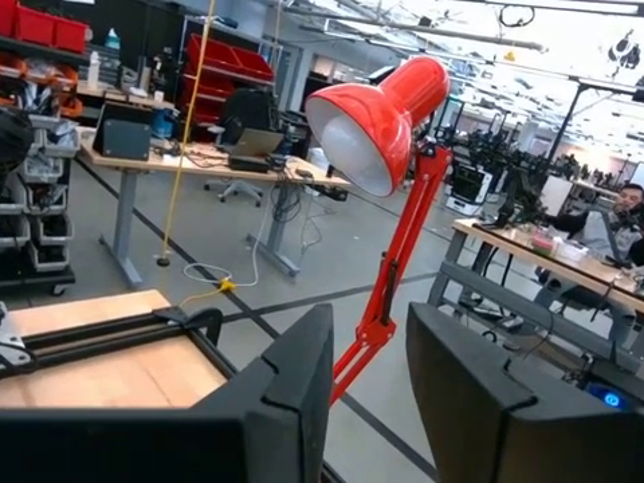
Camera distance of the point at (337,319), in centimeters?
307 cm.
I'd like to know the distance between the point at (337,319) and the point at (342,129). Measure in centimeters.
275 cm.
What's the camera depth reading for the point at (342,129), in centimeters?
40 cm.
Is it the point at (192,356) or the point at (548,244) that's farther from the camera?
The point at (548,244).
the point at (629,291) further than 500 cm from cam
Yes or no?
No.
